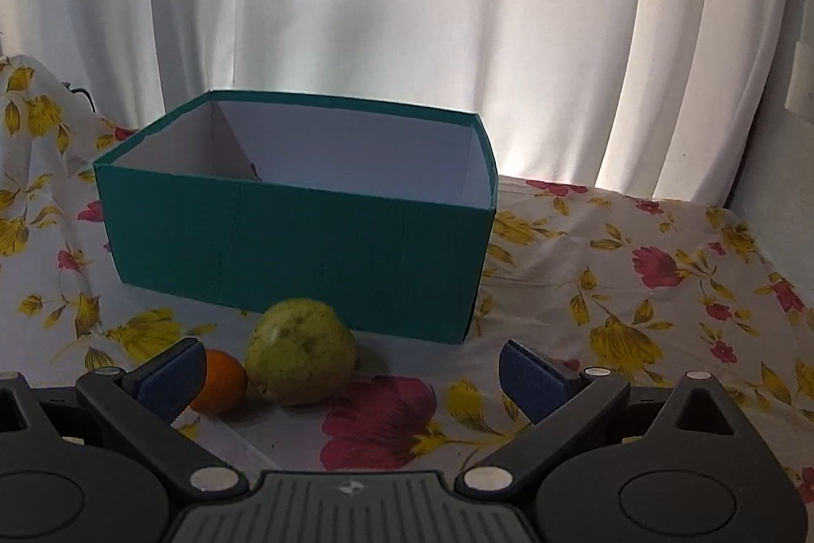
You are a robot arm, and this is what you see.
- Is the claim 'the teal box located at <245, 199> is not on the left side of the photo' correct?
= no
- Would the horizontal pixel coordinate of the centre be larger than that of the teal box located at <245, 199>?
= yes
